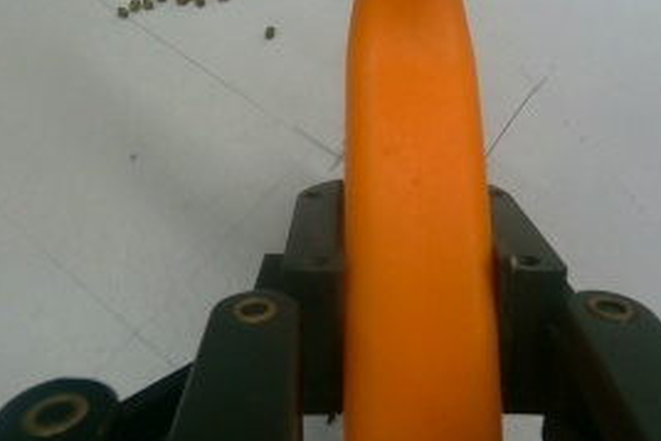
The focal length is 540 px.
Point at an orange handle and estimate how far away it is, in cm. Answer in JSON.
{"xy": [422, 385], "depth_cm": 7.5}
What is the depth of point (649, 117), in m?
0.224
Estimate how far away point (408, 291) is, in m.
0.081
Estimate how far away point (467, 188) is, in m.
0.088
